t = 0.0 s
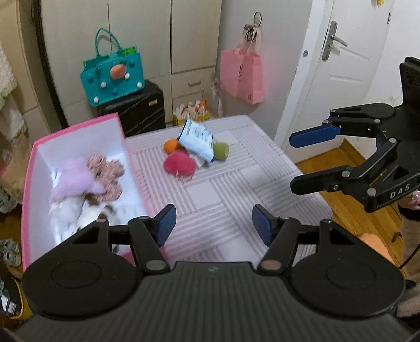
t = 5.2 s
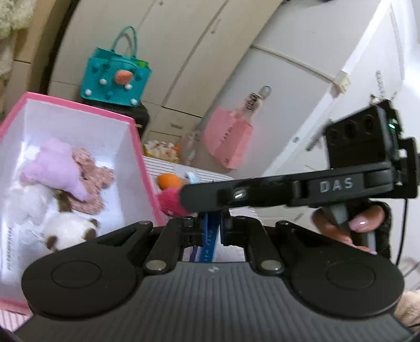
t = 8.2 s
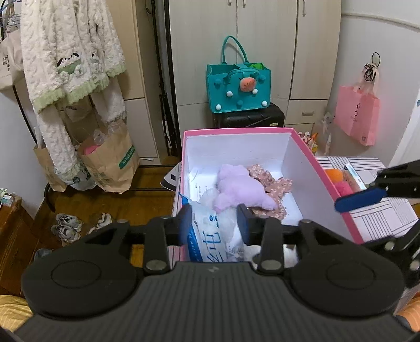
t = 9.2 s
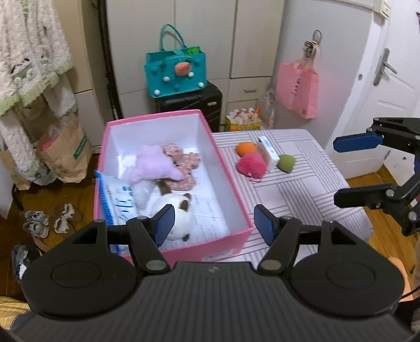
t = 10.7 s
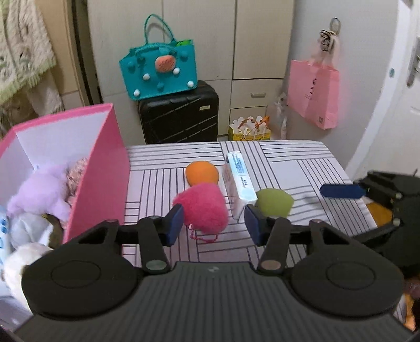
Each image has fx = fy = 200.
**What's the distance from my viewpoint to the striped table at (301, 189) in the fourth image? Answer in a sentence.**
Along the camera's viewing axis, the striped table at (301, 189) in the fourth image is 41.7 centimeters out.

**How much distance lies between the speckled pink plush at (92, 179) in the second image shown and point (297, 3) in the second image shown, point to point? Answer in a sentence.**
Between the speckled pink plush at (92, 179) in the second image shown and point (297, 3) in the second image shown, the distance is 147.8 centimeters.

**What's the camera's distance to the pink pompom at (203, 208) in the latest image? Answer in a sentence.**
From the look of it, the pink pompom at (203, 208) in the latest image is 20.6 centimeters from the camera.

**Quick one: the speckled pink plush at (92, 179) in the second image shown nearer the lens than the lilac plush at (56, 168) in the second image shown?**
no

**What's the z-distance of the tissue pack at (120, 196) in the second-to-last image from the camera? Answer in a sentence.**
The tissue pack at (120, 196) in the second-to-last image sits 28.6 centimeters from the camera.

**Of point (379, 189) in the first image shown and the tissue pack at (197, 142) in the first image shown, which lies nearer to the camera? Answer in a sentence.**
Depth-wise, of point (379, 189) in the first image shown and the tissue pack at (197, 142) in the first image shown, the nearer is point (379, 189) in the first image shown.

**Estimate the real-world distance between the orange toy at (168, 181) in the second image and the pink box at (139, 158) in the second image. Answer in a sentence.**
The distance from the orange toy at (168, 181) in the second image to the pink box at (139, 158) in the second image is 12.9 centimeters.

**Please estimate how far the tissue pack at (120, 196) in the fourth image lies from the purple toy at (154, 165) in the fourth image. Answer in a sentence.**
The Euclidean distance from the tissue pack at (120, 196) in the fourth image to the purple toy at (154, 165) in the fourth image measures 9.5 centimeters.

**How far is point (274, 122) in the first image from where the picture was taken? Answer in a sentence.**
Seen from the camera, point (274, 122) in the first image lies at a depth of 100.5 centimeters.

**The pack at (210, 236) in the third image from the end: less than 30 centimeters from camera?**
yes

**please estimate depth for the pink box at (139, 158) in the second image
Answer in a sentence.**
From the look of it, the pink box at (139, 158) in the second image is 25.6 centimeters from the camera.

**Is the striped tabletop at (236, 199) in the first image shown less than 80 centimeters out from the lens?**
yes

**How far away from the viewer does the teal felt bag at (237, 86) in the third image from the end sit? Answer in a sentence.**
The teal felt bag at (237, 86) in the third image from the end sits 82.3 centimeters from the camera.

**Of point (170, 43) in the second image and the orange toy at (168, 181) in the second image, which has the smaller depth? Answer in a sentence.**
Of point (170, 43) in the second image and the orange toy at (168, 181) in the second image, the shallower in depth is the orange toy at (168, 181) in the second image.

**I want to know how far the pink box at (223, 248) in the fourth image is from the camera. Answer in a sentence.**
Measured from the camera, the pink box at (223, 248) in the fourth image is 25.0 centimeters away.

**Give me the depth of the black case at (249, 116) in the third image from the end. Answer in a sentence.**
The z-distance from the camera to the black case at (249, 116) in the third image from the end is 90.0 centimeters.

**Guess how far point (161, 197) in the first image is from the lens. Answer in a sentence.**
The camera is separated from point (161, 197) in the first image by 36.2 centimeters.

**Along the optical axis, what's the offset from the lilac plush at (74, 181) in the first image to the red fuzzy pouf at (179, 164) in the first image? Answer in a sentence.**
Along the optical axis, the red fuzzy pouf at (179, 164) in the first image is offset behind the lilac plush at (74, 181) in the first image by 10.2 centimeters.

